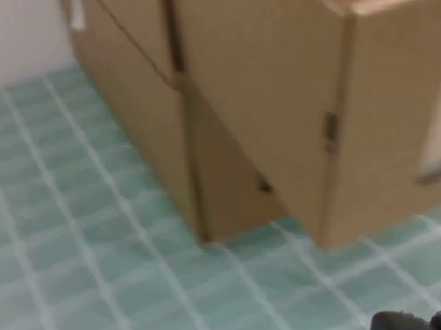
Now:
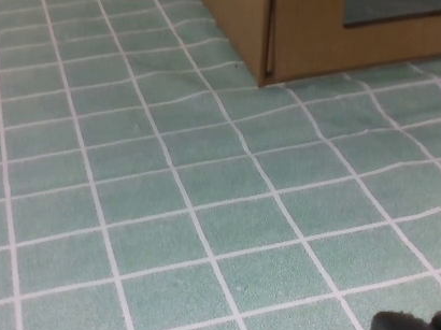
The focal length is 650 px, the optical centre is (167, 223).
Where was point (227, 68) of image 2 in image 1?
[169, 227]
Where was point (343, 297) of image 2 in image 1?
out of view
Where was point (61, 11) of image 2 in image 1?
[3, 173]
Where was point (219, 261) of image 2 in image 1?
out of view
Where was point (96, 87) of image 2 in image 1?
[53, 271]
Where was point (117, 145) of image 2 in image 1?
out of view
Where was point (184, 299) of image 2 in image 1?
out of view
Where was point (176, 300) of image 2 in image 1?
out of view
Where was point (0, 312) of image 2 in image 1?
out of view
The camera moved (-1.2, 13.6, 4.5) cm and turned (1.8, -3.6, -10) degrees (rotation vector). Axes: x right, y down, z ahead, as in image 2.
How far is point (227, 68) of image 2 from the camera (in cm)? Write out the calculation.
In image 1: (169, 227)
Lens distortion: small
Without the rotation = (169, 227) rotated by (-1.8, 3.6, 10) degrees = (207, 251)
Disparity in y = 251 - 68 = 183 px
Pixels from centre = 251 - 223 = 28 px
Depth = (focal length * move down - pixels from centre * move ahead) / disparity = (650 * 13.6 - 28 * 4.5) / 183 = (8840 - 126) / 183 = 8714 / 183 = 47.6 cm
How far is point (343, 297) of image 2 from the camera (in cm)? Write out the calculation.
In image 1: out of view, so can't triangulate
Depth: about 29.6 cm
